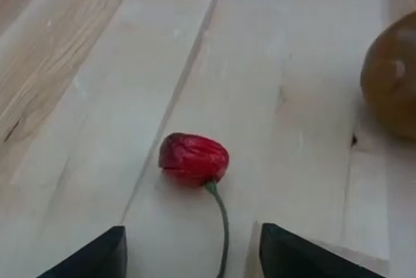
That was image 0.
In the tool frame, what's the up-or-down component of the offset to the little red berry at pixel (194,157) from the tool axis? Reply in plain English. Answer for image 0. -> In the gripper frame, the vertical correction needed to align with the little red berry at pixel (194,157) is 24 mm up.
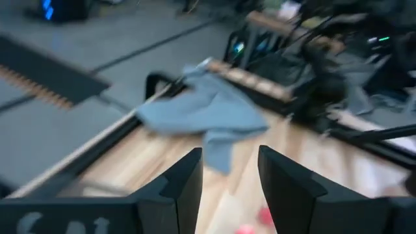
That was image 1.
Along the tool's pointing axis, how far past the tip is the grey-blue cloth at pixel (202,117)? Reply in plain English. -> Only counting the approach direction, the grey-blue cloth at pixel (202,117) is forward of the fingertip plane by 352 mm.
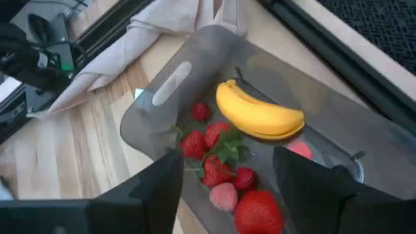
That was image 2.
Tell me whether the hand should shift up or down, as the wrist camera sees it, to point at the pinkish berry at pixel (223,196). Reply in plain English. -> Going by the hand-eye camera, the hand must shift toward the pinkish berry at pixel (223,196) down.
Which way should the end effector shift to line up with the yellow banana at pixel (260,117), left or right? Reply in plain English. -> From the hand's current position, the yellow banana at pixel (260,117) is to the right.
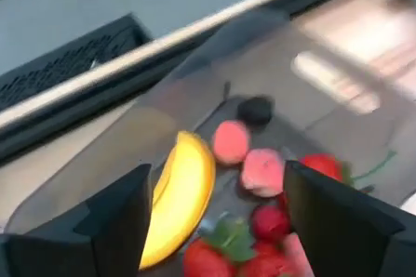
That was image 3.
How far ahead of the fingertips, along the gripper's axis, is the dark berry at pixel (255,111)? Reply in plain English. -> For the fingertips to be even with the dark berry at pixel (255,111), the arm must advance 127 mm.
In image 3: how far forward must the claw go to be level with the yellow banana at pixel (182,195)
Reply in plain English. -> The yellow banana at pixel (182,195) lies ahead of the gripper tips, along the gripper axis, by 61 mm.
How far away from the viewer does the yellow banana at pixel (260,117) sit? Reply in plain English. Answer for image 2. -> The camera is separated from the yellow banana at pixel (260,117) by 201 mm.
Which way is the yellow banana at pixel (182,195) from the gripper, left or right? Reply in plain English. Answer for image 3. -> With respect to the fingers, the yellow banana at pixel (182,195) is located on the left.
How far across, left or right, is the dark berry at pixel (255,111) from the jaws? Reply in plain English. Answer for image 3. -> The left/right displacement of the dark berry at pixel (255,111) relative to the tool tip is 41 mm to the right.
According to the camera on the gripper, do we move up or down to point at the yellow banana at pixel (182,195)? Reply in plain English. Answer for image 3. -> Per the wrist feed, pointing the jaws at the yellow banana at pixel (182,195) needs a move down.
